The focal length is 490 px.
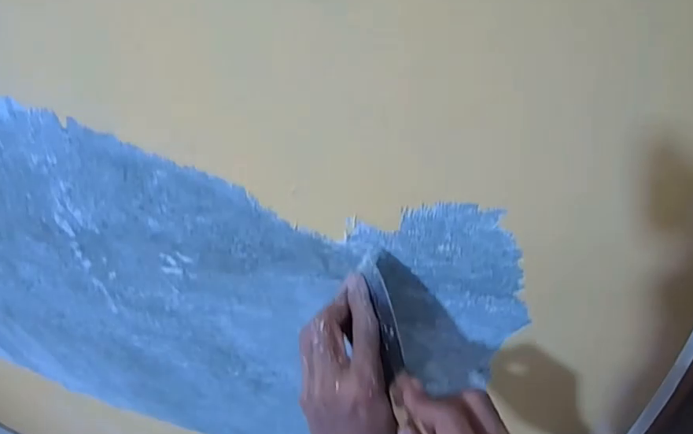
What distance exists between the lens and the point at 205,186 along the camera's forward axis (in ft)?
1.30

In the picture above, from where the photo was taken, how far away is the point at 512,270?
0.37 m

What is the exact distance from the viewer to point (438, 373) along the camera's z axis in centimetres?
47.5

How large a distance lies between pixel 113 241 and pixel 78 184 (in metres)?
0.08

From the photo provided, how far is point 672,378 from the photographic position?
11.20 inches

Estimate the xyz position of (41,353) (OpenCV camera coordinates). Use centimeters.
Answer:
(-59.1, 26.0, 78.0)

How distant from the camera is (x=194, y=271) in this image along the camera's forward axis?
1.558ft

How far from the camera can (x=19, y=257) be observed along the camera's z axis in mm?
575

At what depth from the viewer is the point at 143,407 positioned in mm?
786

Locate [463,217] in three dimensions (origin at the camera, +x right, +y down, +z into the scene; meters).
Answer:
(0.086, 0.000, 0.351)

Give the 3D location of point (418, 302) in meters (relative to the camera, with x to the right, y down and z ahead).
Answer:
(0.065, 0.075, 0.422)

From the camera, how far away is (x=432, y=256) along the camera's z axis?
0.38 m

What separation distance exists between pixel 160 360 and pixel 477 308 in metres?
0.47

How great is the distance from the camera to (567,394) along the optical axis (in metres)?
0.45
